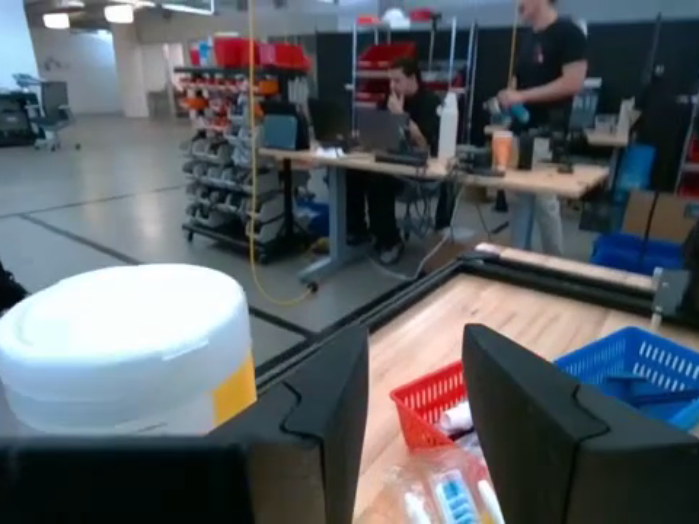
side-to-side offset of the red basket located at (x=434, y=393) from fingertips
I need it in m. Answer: 0.044 right
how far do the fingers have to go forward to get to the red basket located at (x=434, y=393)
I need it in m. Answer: 0.276
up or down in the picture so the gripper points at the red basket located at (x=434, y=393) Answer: down
